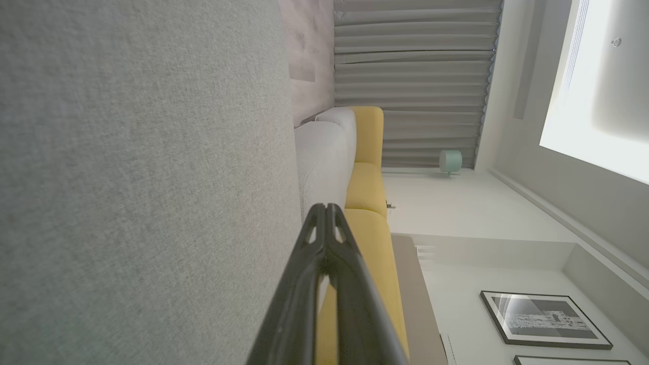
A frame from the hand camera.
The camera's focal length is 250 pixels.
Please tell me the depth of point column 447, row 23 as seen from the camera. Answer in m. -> 3.02
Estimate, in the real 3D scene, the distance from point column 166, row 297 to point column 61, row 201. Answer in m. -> 0.08
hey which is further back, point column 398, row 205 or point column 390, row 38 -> point column 390, row 38
